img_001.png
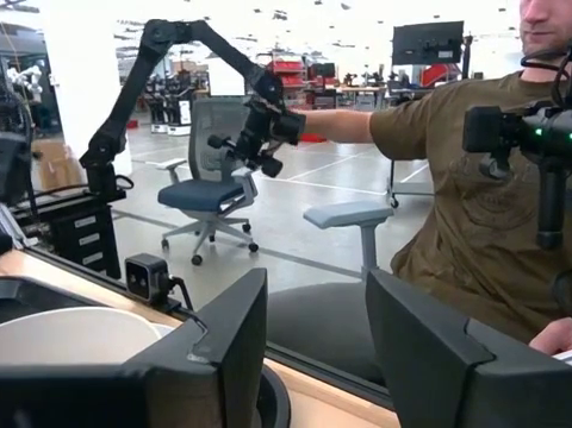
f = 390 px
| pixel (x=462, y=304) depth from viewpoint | 0.581 m. |
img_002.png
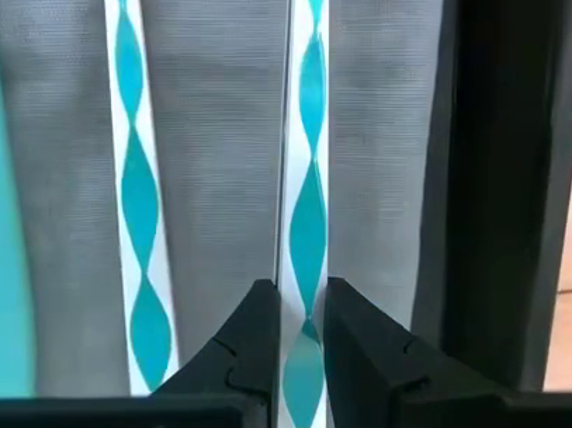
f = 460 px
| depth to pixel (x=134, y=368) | 0.119 m. |
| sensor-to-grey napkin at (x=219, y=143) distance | 0.114 m. |
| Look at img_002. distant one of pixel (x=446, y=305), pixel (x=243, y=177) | Pixel (x=446, y=305). |
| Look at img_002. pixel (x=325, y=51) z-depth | 0.108 m. |
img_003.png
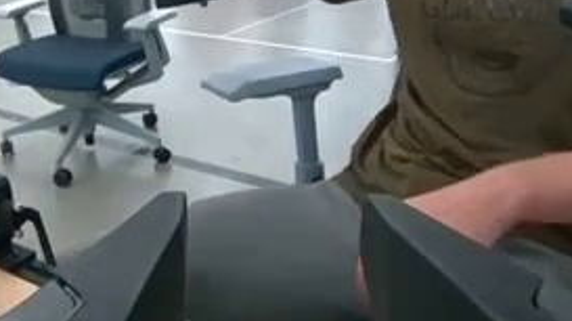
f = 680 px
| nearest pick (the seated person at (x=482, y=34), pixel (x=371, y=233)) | Pixel (x=371, y=233). |
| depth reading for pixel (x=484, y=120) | 0.666 m. |
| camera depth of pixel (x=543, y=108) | 0.633 m. |
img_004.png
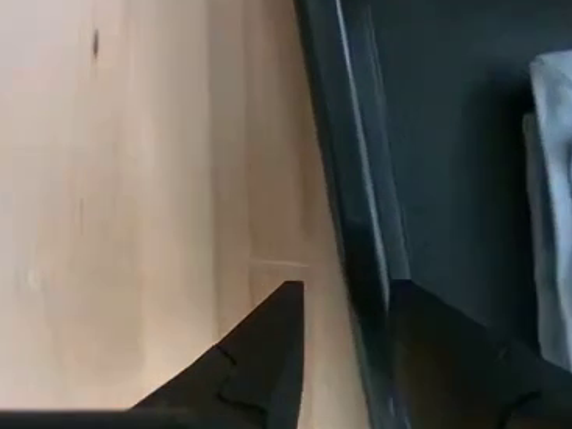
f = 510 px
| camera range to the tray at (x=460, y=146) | 0.131 m. |
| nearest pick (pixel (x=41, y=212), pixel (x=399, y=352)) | Pixel (x=399, y=352). |
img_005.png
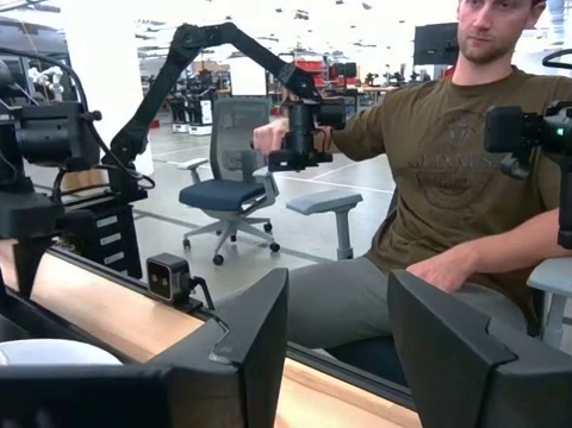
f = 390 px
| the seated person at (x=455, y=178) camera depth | 0.648 m. |
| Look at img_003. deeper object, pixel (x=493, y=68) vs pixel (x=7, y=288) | Pixel (x=493, y=68). |
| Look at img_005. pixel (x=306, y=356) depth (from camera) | 0.370 m. |
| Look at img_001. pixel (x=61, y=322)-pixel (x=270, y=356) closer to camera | Pixel (x=61, y=322). |
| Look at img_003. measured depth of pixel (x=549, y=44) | 0.615 m. |
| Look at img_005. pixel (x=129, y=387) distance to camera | 0.035 m. |
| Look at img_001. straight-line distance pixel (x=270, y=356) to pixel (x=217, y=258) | 2.013 m. |
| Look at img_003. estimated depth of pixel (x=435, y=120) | 0.702 m. |
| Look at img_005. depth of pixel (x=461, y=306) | 0.077 m. |
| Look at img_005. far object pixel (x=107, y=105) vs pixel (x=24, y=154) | Pixel (x=107, y=105). |
